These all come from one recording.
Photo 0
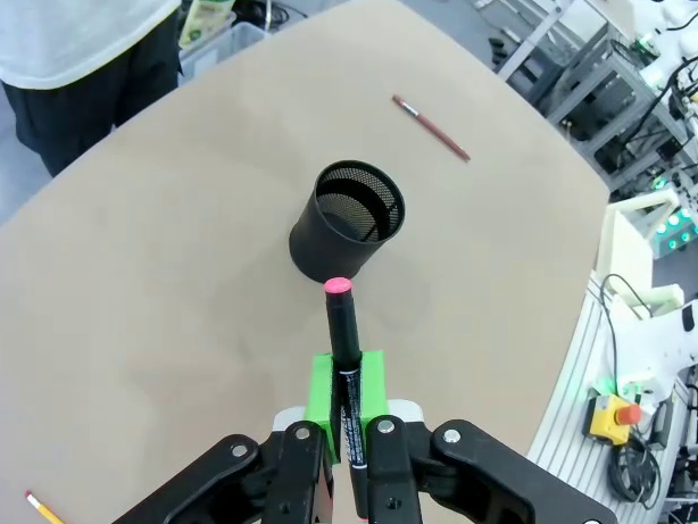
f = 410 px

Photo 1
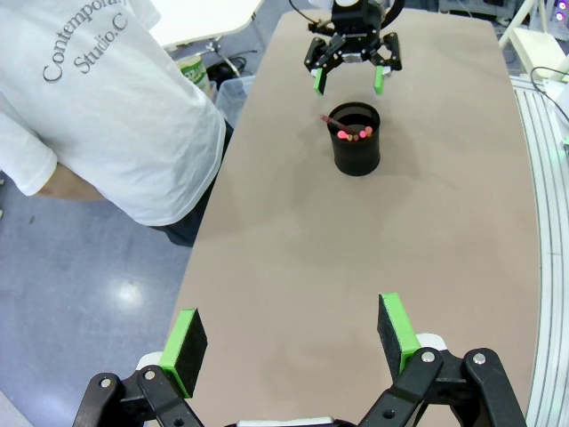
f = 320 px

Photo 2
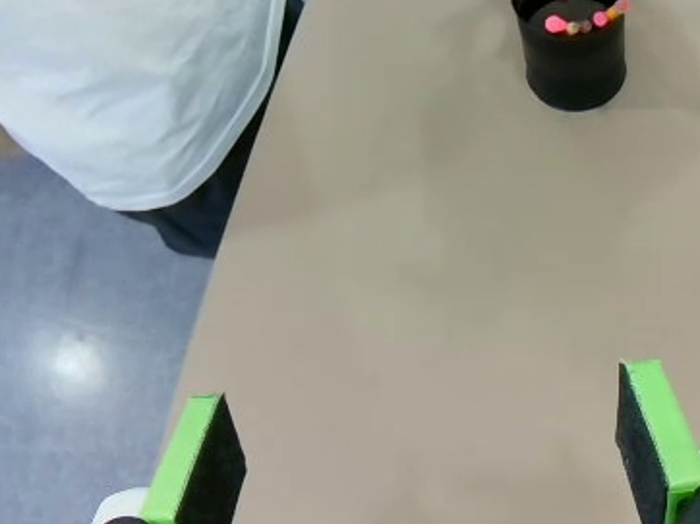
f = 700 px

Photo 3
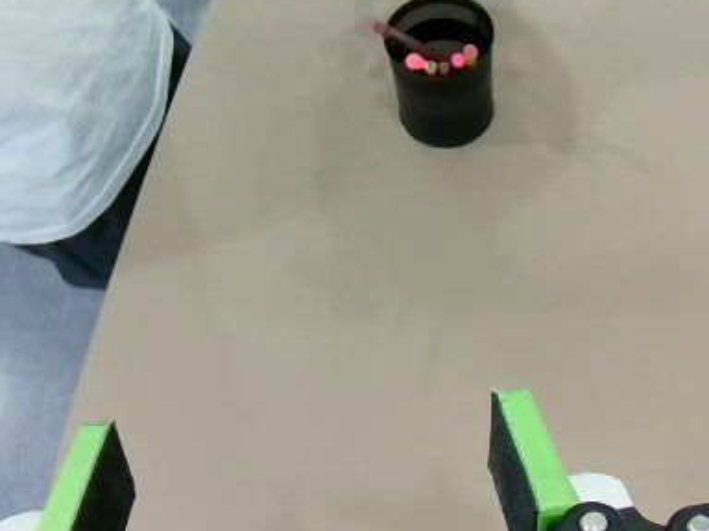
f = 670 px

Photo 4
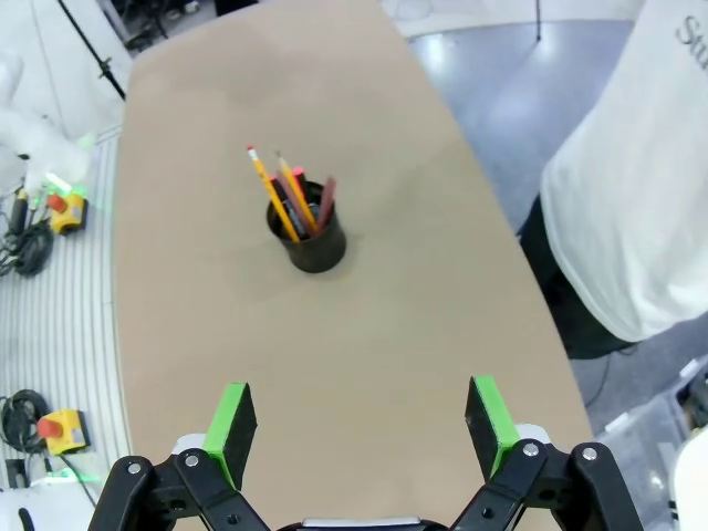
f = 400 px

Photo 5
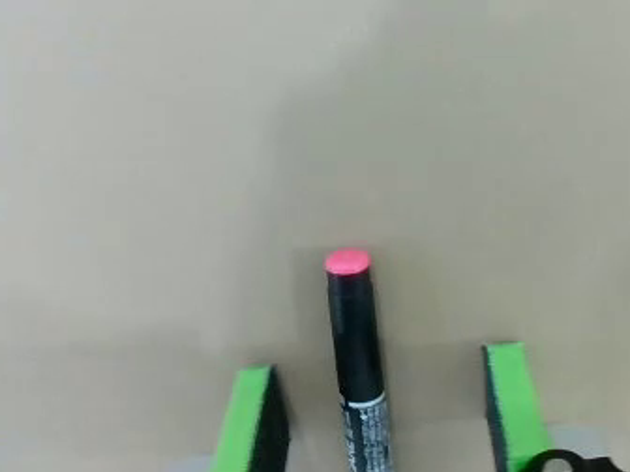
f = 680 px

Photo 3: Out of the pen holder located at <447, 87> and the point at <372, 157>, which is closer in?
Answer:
pen holder located at <447, 87>
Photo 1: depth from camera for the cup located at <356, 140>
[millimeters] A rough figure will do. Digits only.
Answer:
457
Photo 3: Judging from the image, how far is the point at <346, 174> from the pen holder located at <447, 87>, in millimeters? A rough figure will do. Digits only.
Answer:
125
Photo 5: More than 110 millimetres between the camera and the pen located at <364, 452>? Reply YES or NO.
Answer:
YES.
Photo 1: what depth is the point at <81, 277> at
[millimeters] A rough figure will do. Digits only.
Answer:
1811
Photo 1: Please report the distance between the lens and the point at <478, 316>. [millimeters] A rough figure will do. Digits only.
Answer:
409
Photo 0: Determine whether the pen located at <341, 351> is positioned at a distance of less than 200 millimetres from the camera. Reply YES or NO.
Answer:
YES.
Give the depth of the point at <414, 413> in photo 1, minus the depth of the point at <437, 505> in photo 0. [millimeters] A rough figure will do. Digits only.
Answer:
-291
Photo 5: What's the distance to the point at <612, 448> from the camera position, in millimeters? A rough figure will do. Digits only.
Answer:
158
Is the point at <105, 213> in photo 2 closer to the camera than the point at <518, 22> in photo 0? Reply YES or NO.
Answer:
YES.
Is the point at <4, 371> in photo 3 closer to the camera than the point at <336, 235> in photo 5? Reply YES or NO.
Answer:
NO.
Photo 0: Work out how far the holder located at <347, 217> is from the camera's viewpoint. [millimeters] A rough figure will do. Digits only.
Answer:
419
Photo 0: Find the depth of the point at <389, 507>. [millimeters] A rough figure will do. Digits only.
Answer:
78
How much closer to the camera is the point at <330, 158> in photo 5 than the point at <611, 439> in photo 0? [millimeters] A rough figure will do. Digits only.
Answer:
446
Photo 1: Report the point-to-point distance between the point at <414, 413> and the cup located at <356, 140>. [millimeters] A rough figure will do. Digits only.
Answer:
425
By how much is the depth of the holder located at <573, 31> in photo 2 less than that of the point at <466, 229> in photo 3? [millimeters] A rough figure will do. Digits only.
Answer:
94
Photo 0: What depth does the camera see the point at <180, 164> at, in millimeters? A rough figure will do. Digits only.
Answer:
410
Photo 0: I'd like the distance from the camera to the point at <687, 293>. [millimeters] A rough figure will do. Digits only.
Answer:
2385
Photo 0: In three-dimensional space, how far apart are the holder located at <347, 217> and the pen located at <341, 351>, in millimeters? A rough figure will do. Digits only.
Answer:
290
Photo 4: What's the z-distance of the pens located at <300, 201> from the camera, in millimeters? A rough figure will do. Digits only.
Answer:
476
